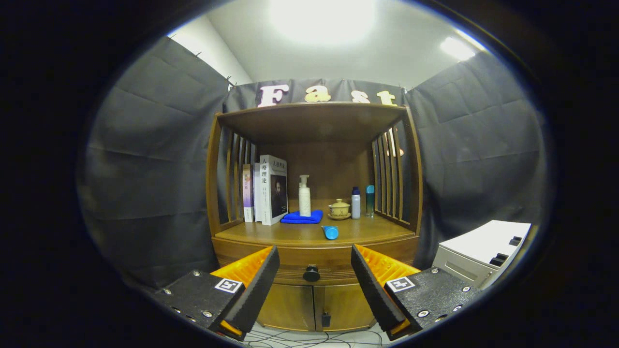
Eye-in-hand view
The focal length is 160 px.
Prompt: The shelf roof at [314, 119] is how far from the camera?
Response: 44.2 centimeters.

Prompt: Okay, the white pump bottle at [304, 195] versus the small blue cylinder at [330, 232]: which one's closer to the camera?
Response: The small blue cylinder is nearer.

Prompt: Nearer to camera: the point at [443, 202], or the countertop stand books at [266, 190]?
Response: The countertop stand books at [266, 190] is nearer the lens.

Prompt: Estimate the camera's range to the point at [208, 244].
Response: About 79.0 centimeters.

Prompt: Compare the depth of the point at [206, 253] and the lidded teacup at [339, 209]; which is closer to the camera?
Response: The lidded teacup at [339, 209] is the nearer one.

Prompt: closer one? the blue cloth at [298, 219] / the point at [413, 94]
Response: Closer: the blue cloth at [298, 219]

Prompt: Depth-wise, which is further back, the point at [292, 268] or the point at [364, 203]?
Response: The point at [364, 203] lies farther out.

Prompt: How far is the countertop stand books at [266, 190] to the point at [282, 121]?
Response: 25.6 centimeters

